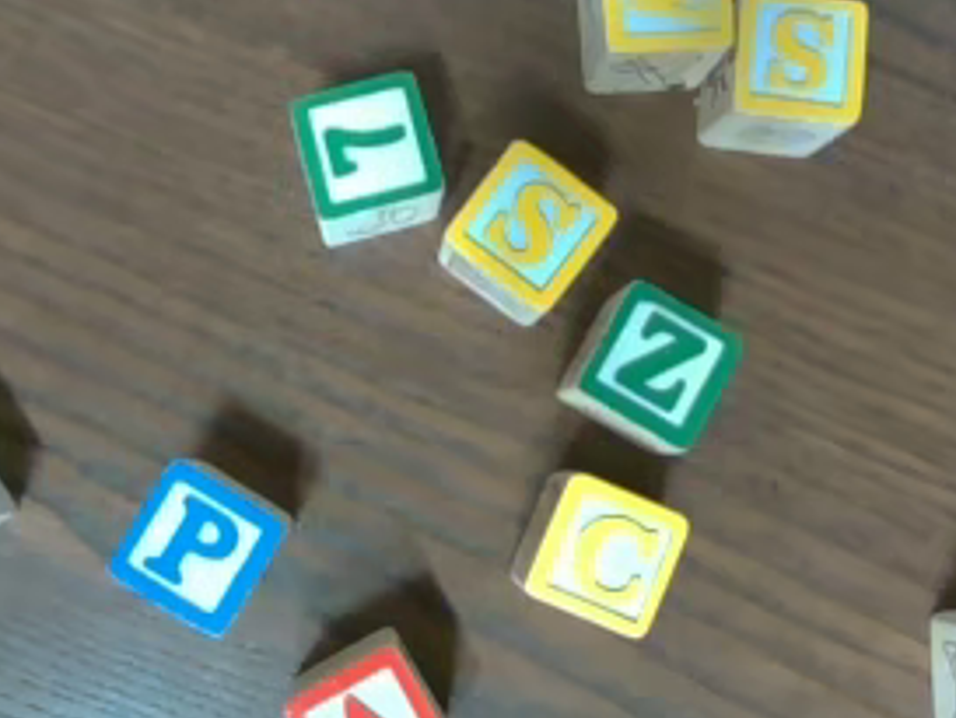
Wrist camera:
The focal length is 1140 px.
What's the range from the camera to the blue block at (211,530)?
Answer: 25.6 cm
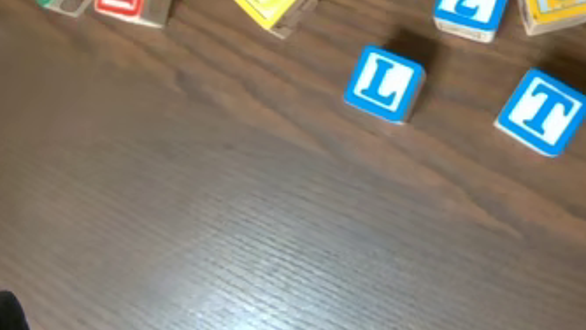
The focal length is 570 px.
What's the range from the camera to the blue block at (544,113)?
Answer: 25.3 cm
